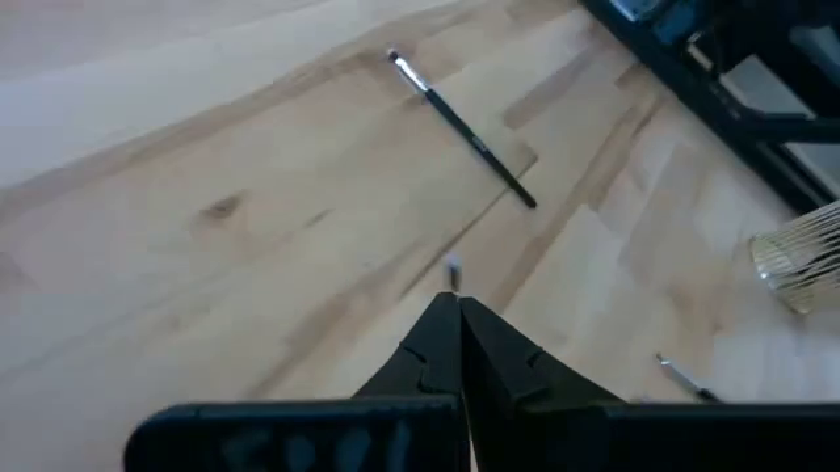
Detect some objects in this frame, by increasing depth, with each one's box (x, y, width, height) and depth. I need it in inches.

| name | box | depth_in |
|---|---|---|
| black paintbrush | [387, 49, 150, 159] | 11.3 |
| wire mesh cup | [749, 202, 91, 113] | 14.6 |
| black metal frame | [581, 0, 259, 212] | 18.1 |

